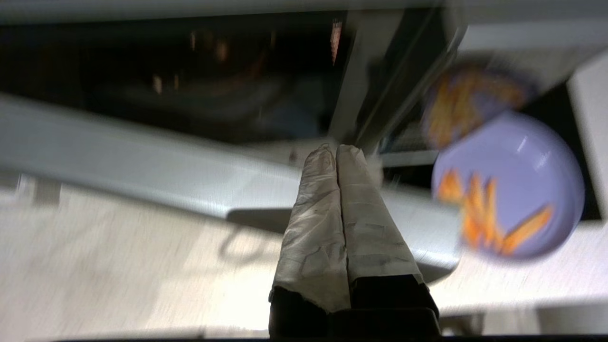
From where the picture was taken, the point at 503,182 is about 429 millimetres away.
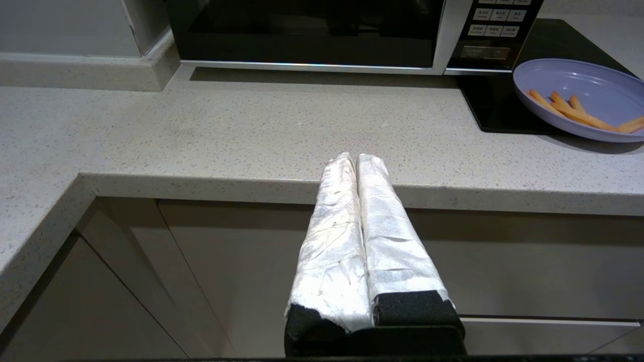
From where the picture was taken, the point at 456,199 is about 353 millimetres away.
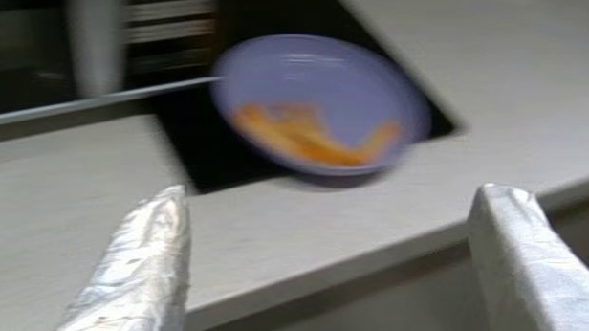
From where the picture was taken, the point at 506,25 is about 812 millimetres away.
